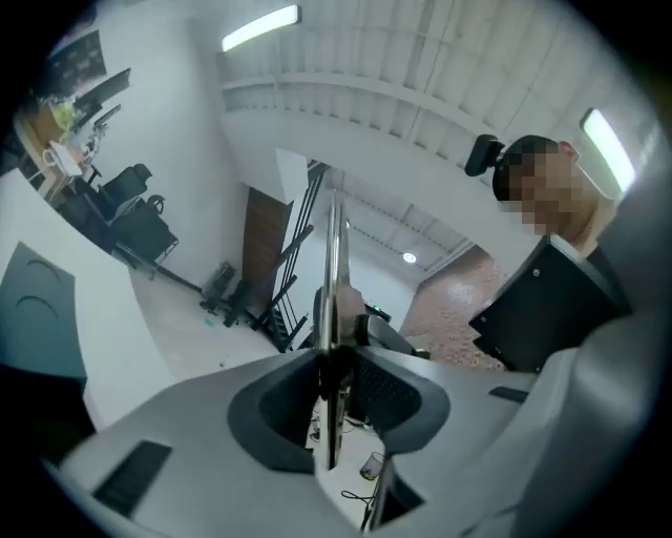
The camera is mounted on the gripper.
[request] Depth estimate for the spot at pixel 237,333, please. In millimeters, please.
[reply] 4341 mm.
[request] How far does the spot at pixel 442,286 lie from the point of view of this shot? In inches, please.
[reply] 260.6 in.
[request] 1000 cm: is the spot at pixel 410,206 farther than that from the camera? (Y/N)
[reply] N.
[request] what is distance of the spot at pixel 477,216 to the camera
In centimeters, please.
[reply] 155.2 cm.
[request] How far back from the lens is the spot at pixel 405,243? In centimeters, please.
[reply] 847.2 cm.
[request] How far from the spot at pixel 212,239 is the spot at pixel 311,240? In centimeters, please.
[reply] 510.0 cm.
